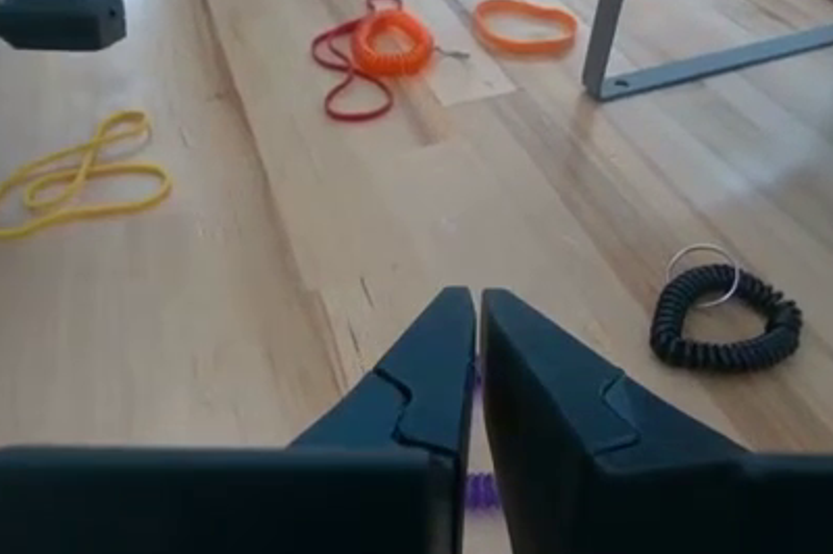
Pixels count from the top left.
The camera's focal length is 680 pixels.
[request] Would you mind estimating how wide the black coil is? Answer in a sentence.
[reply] It measures about 5.0 centimeters.
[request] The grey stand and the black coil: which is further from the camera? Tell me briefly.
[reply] Looks like the grey stand.
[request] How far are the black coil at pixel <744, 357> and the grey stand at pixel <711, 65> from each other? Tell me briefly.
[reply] Roughly 19.7 centimeters in a straight line.
